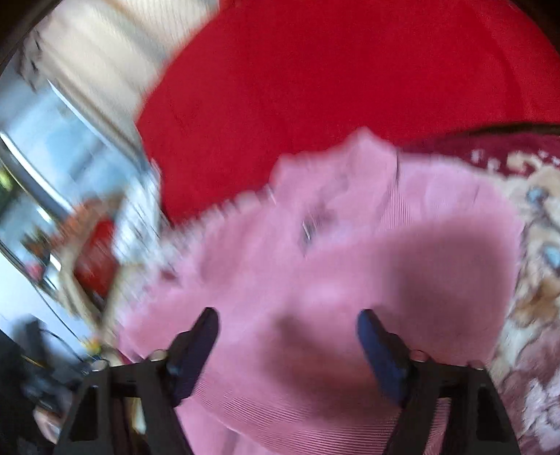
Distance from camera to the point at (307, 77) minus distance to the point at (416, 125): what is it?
7.7 centimetres
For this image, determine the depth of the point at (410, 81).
22.5 centimetres
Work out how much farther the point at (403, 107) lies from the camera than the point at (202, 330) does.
16.0 centimetres
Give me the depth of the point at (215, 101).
45.7 centimetres
